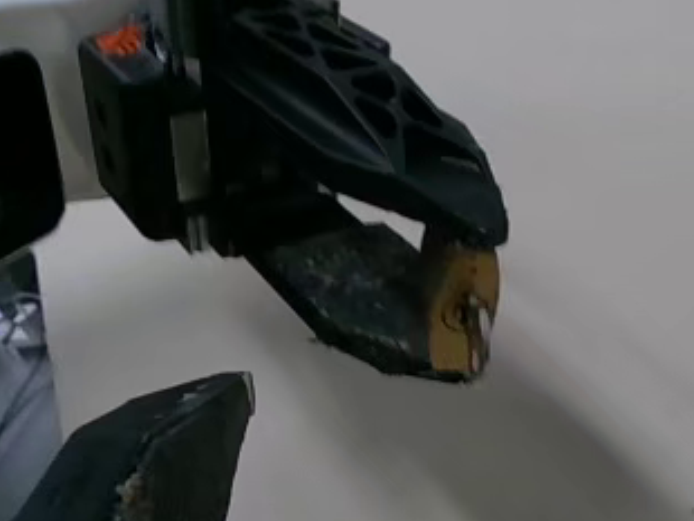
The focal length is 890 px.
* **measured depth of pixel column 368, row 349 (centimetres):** 16
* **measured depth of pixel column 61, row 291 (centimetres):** 41
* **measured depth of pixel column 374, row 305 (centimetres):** 17
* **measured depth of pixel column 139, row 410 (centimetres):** 8
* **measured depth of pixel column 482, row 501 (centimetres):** 24
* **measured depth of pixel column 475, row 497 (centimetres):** 24
